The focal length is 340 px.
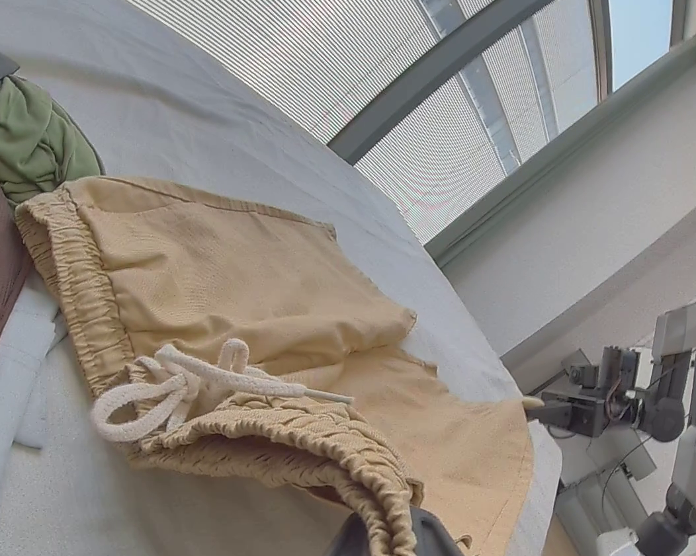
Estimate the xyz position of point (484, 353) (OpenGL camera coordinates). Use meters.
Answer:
(0.426, -0.229, -0.999)

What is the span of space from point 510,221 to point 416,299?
1.713 metres

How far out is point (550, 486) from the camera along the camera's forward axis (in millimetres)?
651

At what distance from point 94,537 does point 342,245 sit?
0.559 m

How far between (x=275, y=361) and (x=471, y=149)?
1.933 metres

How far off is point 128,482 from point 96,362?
0.064 meters

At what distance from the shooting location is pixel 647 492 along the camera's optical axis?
153.8 centimetres

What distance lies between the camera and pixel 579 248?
1.865 m

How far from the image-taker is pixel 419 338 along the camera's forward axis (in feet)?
1.935

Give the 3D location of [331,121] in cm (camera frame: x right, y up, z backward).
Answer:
(-8.4, 70.6, -151.0)

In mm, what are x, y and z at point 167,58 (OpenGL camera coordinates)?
(-355, 435, -587)

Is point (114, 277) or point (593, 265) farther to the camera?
point (593, 265)

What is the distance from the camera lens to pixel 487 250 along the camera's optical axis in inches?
86.25

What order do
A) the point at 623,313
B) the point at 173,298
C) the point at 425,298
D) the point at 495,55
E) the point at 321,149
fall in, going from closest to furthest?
1. the point at 173,298
2. the point at 425,298
3. the point at 321,149
4. the point at 495,55
5. the point at 623,313

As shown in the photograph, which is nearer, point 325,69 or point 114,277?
point 114,277

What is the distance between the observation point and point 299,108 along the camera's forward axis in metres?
1.398

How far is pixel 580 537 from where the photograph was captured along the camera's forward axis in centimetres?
159.1

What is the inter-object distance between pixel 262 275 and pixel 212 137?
30.3 centimetres

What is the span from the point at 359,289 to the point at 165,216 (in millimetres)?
292

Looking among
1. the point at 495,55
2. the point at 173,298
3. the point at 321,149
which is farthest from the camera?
the point at 495,55

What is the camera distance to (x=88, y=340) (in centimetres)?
15.7

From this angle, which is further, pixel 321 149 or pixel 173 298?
pixel 321 149

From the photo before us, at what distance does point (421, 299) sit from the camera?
809mm
